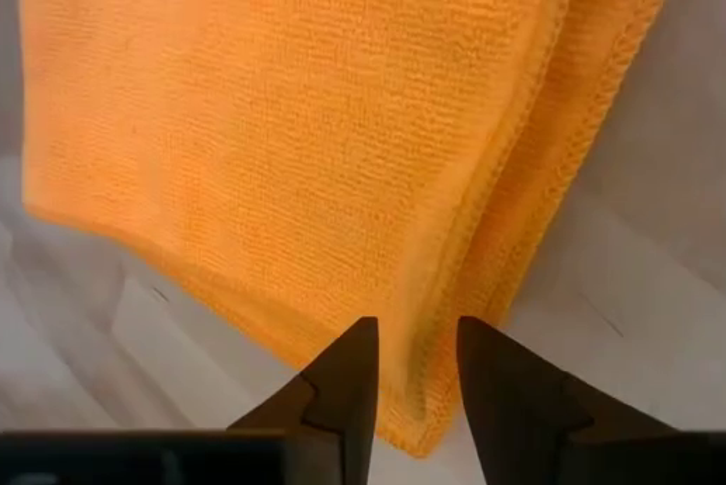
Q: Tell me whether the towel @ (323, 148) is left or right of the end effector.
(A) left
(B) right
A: (A)
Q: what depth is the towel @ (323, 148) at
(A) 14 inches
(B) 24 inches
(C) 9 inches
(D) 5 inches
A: (D)
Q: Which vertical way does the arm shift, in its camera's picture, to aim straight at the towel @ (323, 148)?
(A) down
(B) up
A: (B)
